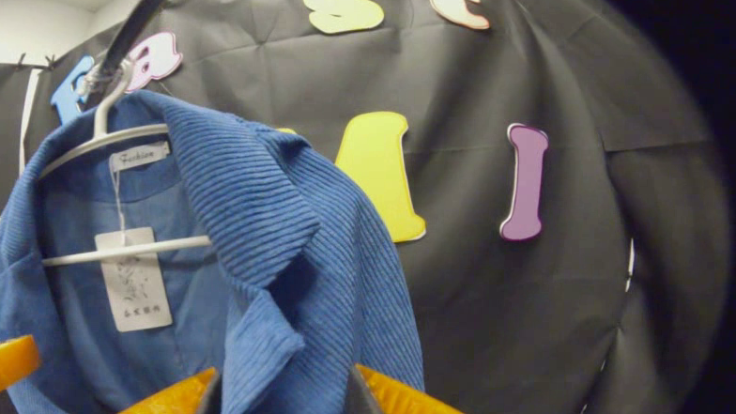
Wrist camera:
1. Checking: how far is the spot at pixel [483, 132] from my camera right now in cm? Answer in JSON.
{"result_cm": 63.5}
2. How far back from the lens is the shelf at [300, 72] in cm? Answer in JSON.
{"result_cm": null}
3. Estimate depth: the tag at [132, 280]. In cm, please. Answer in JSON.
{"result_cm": 17.1}
